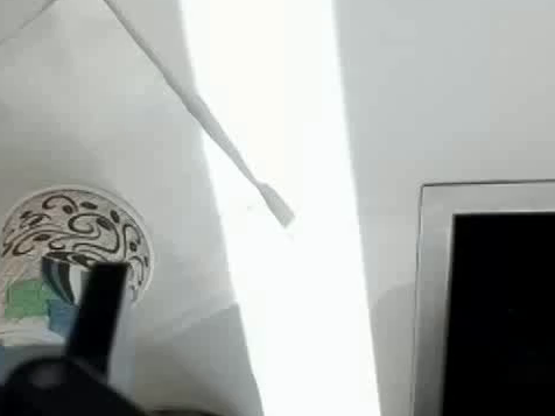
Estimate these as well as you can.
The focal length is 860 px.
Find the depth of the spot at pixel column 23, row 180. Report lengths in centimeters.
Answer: It's roughly 45.1 centimeters from the lens.
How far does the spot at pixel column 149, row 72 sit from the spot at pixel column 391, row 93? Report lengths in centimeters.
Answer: 11.9 centimeters
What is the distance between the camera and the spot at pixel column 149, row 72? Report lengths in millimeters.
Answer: The spot at pixel column 149, row 72 sits about 421 millimeters away.
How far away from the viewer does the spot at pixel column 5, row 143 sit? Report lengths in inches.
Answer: That's 17.4 inches.
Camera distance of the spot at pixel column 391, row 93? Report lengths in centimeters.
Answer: Roughly 42.4 centimeters from the viewpoint.
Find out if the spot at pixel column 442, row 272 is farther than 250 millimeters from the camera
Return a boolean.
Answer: True
